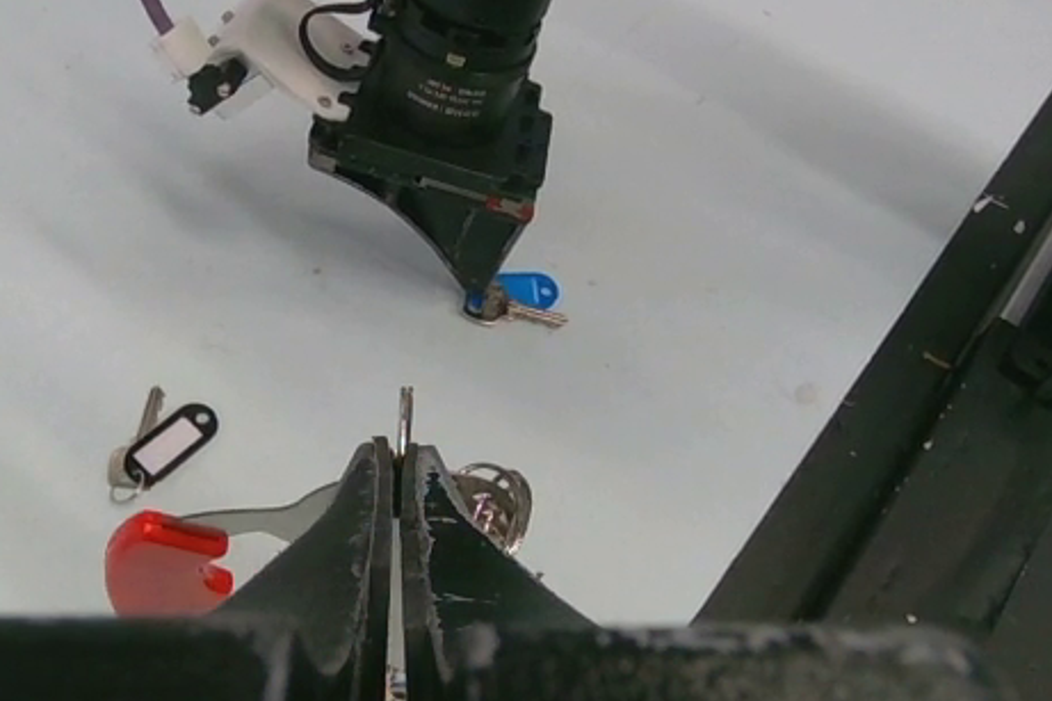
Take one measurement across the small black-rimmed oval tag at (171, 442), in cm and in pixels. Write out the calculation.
Actual size ~ 4.6 cm
Edges: (130, 473), (213, 412)
Apparent size = sqrt((213 - 130)**2 + (473 - 412)**2) = 103 px
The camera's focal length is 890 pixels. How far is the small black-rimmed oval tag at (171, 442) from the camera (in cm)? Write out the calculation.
Distance from the camera = focal length * actual size / apparent size = 890 * 4.6 / 103 = 39.7 cm
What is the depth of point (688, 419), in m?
0.432
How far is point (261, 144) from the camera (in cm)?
51.1
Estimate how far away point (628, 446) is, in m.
0.423
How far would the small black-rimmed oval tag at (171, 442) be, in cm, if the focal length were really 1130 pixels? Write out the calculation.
Distance from the camera = focal length * actual size / apparent size = 1130 * 4.6 / 103 = 50.5 cm
